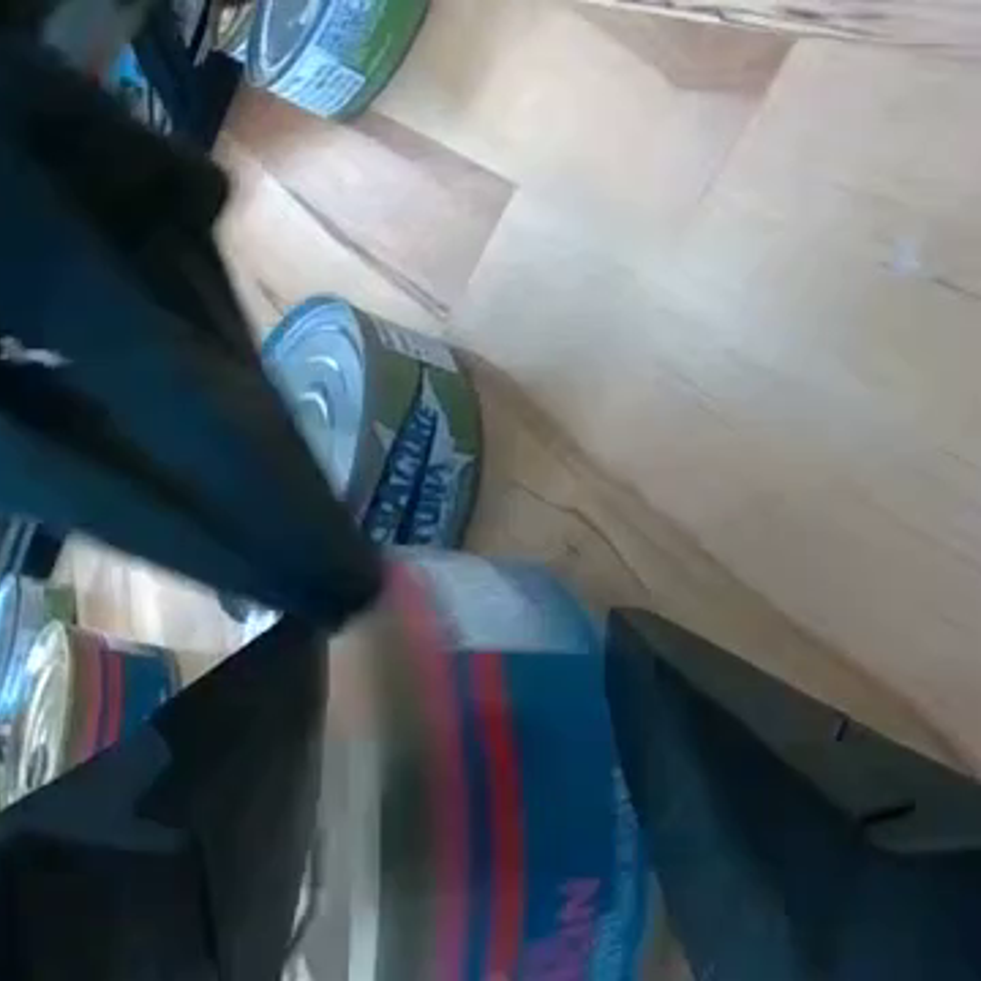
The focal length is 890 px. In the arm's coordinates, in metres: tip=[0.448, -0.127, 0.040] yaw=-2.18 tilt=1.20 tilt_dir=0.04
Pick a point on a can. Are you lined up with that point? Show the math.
Can: pixel (328, 44)
Where the gripper would land if it went straight down: (759, 708)
Offset right in the image ~ -0.086 m
Offset up in the image ~ 0.234 m
Image right, in the arm's axes = (cos(yaw), sin(yaw)) = (cos(-2.18), sin(-2.18)) = (-0.572, -0.820)
Image up, in the arm's axes = (-sin(yaw), cos(yaw)) = (0.820, -0.572)
Move = offset right * image right + offset up * image up = -0.086 * (-0.572, -0.820) + 0.234 * (0.820, -0.572) = (0.241, -0.063) m
Goal = tip + move = (0.448, -0.127) + (0.241, -0.063) = (0.689, -0.190) m
Distance to move = sqrt(0.241**2 + (-0.063)**2) = 0.249 m
Lined up (within 0.02 m)? 0.249 >= 0.02, so no
